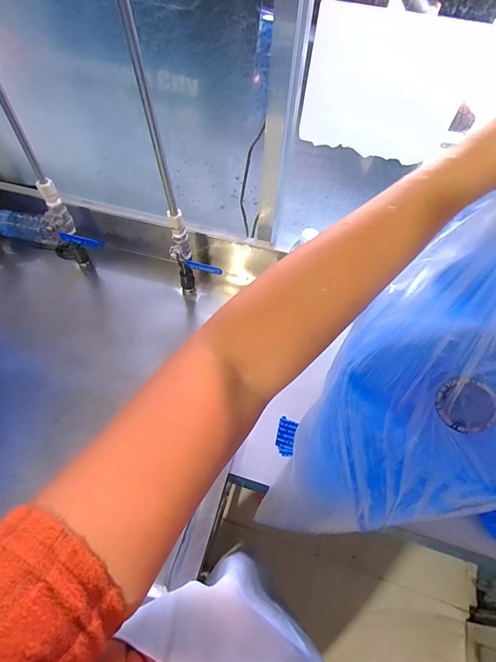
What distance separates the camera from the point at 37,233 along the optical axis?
0.813 metres

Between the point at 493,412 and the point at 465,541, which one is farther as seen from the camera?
the point at 465,541

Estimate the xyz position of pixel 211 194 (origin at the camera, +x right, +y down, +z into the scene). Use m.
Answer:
(-0.077, -0.290, 0.749)

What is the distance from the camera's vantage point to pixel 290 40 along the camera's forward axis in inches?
17.65

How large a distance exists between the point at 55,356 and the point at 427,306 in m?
0.803

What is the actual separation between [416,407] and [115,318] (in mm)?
806

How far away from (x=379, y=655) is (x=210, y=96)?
1.628 meters

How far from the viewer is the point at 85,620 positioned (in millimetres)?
150

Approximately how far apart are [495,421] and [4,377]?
837 millimetres

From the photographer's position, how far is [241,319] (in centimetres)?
23.9

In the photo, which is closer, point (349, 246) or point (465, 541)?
point (349, 246)

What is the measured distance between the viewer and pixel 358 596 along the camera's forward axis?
1.268 m

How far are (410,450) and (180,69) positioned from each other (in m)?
0.639

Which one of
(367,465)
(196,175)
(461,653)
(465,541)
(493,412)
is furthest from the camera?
(461,653)

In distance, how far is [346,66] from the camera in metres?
0.467

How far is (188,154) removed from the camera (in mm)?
683

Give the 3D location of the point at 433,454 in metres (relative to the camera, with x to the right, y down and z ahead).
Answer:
(0.144, 0.095, 0.272)

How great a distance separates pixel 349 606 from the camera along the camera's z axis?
4.167ft

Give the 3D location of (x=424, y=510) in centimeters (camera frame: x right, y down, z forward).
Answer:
(17.4, 17.7, 34.6)

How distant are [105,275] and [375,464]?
0.743m

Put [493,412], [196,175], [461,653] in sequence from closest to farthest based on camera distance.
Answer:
[493,412], [196,175], [461,653]

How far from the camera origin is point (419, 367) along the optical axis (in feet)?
0.864
